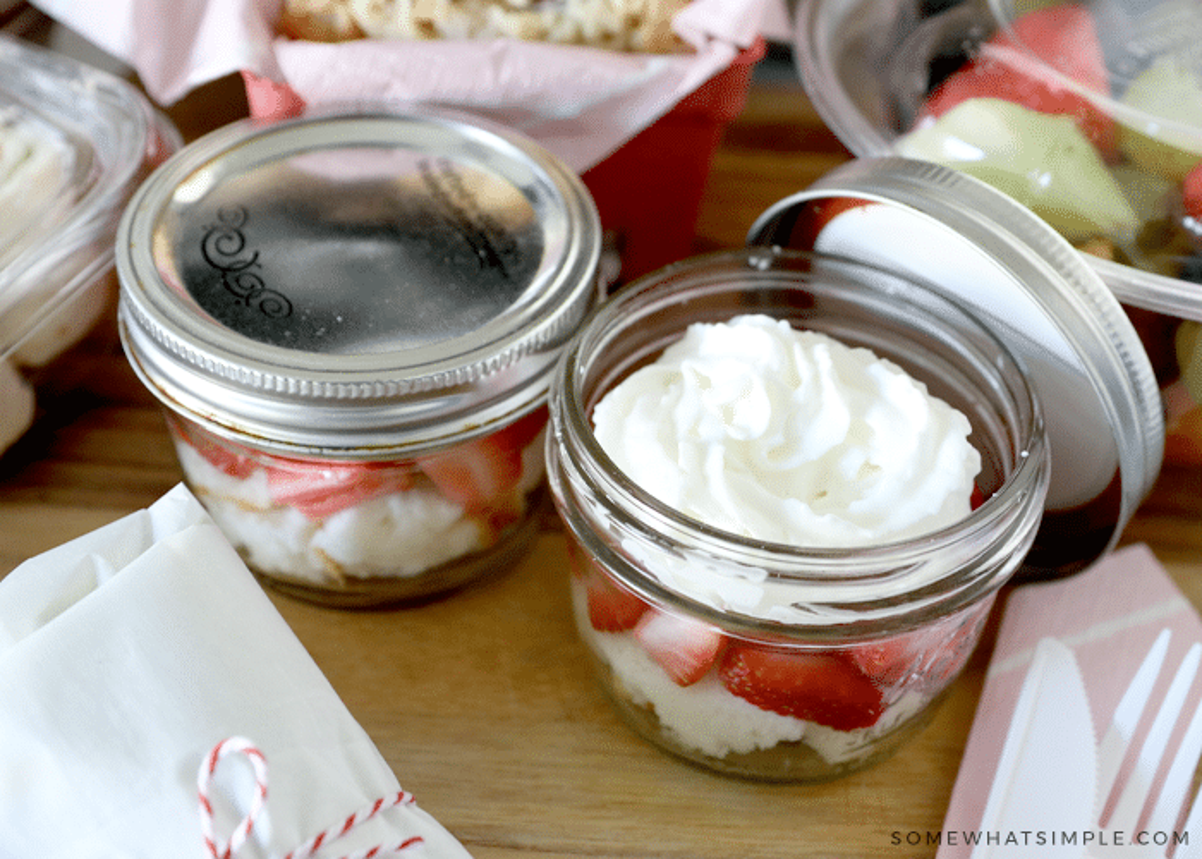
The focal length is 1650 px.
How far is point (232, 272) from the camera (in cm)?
32.4
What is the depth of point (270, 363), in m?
0.304
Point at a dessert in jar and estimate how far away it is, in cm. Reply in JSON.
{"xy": [790, 502], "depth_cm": 28.9}
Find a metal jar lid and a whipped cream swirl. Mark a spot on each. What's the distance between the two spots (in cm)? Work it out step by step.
Metal jar lid: pixel (354, 279), depth ≈ 32.6 cm
Whipped cream swirl: pixel (789, 437), depth ≈ 30.1 cm
Gap across the image ≈ 8.8 cm
Depth gap = 32.6 - 30.1 = 2.5 cm
Straight-line distance = √(gap across the image² + depth gap²) = √(8.8² + 2.5²) = 9.1 cm
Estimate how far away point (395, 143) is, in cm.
35.4
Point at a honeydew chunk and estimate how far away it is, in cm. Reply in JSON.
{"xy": [1029, 165], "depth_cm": 33.0}
